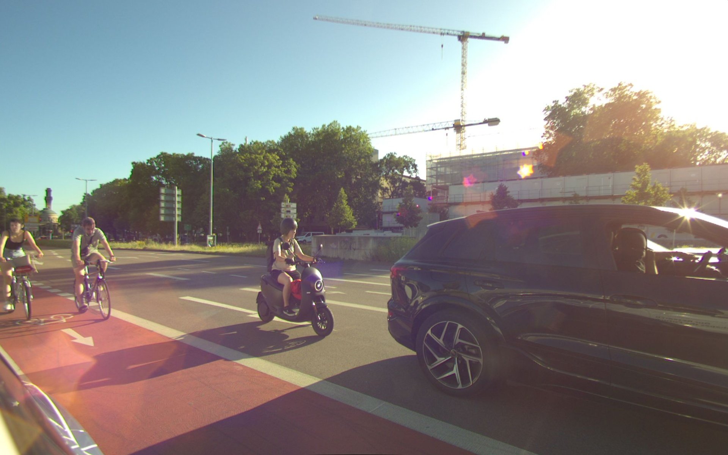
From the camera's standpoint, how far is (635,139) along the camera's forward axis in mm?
46209

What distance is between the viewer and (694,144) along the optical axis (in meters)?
54.0

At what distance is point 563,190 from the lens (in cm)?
4498

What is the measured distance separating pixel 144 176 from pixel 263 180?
31535 millimetres

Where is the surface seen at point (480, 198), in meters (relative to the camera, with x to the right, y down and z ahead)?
(16.56, -3.67, 51.18)

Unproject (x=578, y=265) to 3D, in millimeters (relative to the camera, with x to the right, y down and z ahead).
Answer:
(1666, 286, 2860)

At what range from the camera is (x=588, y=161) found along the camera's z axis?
5166 centimetres

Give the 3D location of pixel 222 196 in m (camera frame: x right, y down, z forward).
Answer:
(-21.48, -4.52, 59.72)

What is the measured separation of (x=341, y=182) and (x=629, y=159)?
160ft

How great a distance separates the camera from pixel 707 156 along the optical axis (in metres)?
50.9

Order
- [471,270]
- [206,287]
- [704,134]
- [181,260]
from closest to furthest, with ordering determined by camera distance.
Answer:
1. [471,270]
2. [206,287]
3. [181,260]
4. [704,134]

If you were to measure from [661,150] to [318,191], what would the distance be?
53.1 metres

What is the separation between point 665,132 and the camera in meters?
45.6

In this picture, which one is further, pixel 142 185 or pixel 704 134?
pixel 142 185

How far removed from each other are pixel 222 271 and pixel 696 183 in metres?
45.5

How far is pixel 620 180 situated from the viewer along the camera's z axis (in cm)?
4158

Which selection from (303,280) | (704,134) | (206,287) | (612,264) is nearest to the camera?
(612,264)

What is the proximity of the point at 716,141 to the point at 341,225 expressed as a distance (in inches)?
2126

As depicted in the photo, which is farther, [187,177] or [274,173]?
[187,177]

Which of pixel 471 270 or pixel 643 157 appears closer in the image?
pixel 471 270

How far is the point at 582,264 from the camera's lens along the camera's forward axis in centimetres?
270

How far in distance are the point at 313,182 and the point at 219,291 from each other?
64.6m

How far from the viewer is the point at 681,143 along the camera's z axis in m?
46.5
